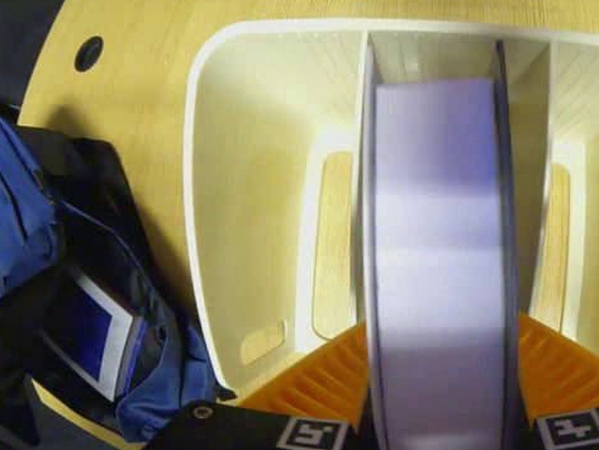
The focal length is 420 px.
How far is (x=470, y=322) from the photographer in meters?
0.107

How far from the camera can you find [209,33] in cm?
38.5

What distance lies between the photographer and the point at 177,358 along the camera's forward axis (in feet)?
1.210

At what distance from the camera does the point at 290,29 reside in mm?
151

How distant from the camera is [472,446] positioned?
0.099 meters

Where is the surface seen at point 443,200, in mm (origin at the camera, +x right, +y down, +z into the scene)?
(42, -7, 113)

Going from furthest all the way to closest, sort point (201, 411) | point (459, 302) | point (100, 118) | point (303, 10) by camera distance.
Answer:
point (100, 118)
point (303, 10)
point (459, 302)
point (201, 411)

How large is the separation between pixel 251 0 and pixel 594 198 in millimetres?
395

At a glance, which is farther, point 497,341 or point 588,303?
point 588,303

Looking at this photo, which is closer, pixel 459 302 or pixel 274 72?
pixel 459 302

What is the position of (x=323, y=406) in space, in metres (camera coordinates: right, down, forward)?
(0.002, 0.056, 0.100)

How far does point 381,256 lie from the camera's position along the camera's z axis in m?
0.119

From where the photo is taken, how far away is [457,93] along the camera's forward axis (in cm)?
11.0

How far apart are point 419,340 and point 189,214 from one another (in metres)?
0.145

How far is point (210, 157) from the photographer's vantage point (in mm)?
218

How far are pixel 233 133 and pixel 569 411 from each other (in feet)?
0.719

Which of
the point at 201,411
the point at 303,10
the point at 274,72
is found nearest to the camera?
the point at 201,411

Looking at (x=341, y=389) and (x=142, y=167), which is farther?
(x=142, y=167)

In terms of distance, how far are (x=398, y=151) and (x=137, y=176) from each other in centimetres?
36.8

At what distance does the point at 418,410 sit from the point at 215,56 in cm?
18.3

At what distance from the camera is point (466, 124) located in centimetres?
11.0

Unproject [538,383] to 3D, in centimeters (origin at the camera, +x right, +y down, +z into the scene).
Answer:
(5.8, 5.3, 8.8)

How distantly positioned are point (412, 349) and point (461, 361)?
15mm
